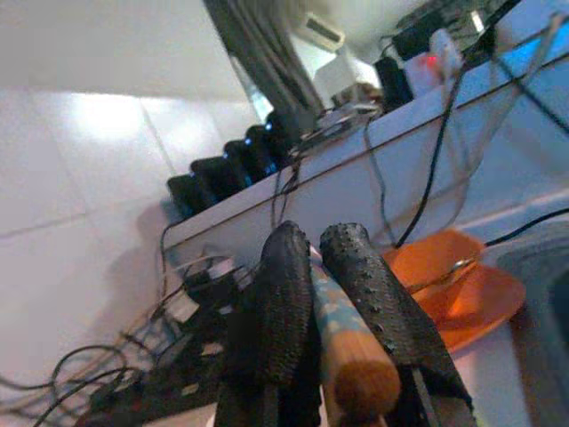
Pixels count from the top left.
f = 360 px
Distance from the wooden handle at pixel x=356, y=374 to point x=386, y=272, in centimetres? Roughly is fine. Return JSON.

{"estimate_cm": 2}

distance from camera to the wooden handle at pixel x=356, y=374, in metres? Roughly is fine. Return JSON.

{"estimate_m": 0.05}

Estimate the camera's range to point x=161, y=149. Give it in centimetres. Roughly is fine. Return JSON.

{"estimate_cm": 93}

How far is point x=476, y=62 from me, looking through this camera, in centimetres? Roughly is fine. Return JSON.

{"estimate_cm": 46}

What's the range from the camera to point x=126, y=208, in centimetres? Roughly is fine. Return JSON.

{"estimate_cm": 79}

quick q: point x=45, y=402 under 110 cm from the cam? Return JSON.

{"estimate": true}

